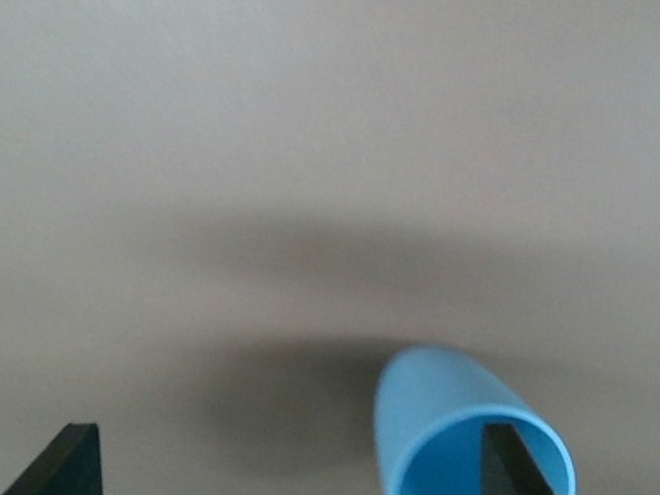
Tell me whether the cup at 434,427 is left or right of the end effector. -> Right.
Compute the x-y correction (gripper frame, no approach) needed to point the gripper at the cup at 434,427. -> Right 49 millimetres / down 34 millimetres.
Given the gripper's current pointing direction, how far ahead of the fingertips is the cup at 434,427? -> Approximately 78 millimetres.
